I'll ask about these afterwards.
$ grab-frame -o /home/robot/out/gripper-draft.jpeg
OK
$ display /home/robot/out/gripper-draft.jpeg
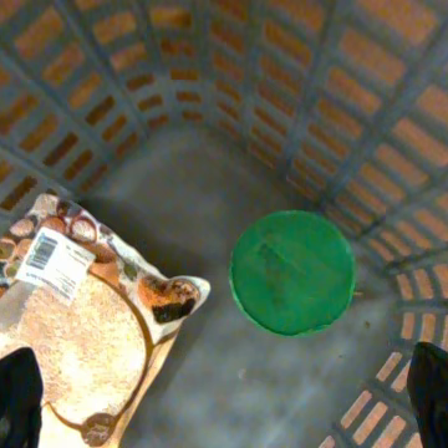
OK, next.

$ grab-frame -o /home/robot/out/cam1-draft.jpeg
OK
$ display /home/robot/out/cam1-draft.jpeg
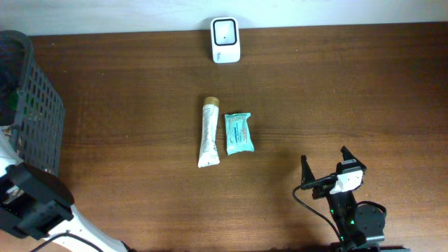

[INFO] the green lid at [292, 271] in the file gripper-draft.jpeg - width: 65 mm
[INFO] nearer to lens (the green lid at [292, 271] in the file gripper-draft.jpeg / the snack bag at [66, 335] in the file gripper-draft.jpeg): the green lid
